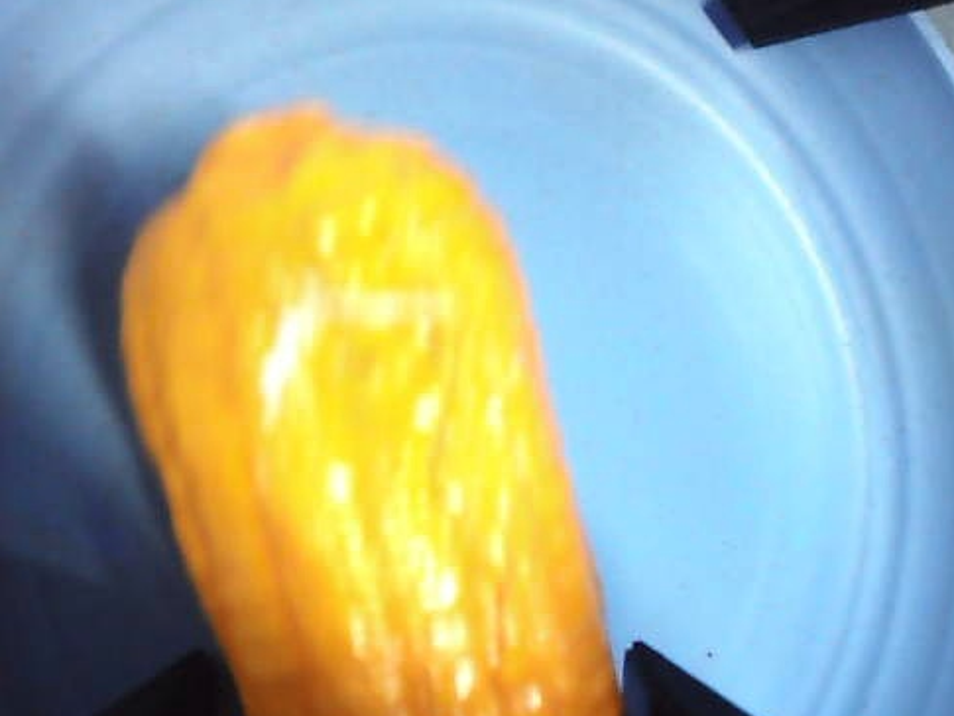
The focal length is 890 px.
Measured from the fingertips, the corn @ (388, 575) is 3.9 cm away.
The distance from the fingertips to the blue plate @ (801, 378) is 10.0 cm.
